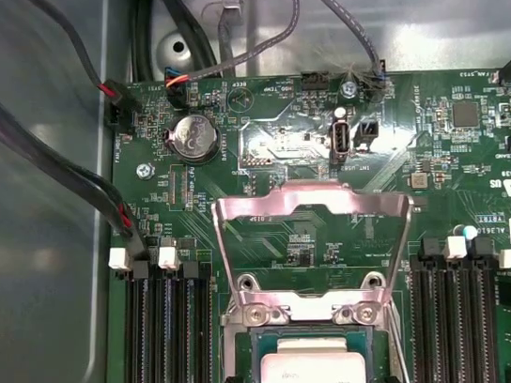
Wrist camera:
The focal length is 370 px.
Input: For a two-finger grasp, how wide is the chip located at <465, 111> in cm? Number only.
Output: 1.1
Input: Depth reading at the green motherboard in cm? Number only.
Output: 16.7
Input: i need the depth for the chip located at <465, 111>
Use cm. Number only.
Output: 16.7
